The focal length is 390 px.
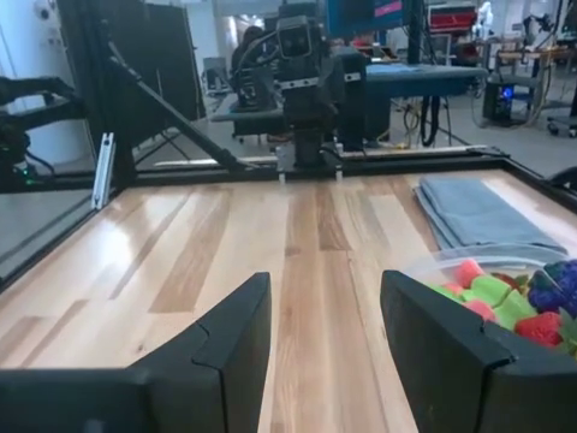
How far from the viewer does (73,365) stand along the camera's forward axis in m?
0.330

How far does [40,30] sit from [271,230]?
3890mm

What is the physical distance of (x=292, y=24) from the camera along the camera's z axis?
544 millimetres

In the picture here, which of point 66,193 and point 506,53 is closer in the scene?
point 66,193

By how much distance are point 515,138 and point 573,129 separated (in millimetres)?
621

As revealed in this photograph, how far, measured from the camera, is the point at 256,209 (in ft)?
2.049

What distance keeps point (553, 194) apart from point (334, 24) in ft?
2.860

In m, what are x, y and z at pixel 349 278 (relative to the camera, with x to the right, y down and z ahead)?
(0.067, 0.068, 0.428)

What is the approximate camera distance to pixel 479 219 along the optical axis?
0.519 m

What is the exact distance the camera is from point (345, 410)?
0.272 meters

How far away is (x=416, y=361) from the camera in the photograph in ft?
0.269

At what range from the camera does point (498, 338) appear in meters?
0.066

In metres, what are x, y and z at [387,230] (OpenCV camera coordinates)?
(0.134, 0.019, 0.528)

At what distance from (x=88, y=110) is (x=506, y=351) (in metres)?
0.796

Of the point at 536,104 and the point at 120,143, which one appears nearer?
the point at 120,143

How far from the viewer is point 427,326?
76 mm

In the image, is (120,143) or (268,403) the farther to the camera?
(120,143)

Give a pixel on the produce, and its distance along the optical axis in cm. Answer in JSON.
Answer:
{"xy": [533, 303], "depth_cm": 28.6}
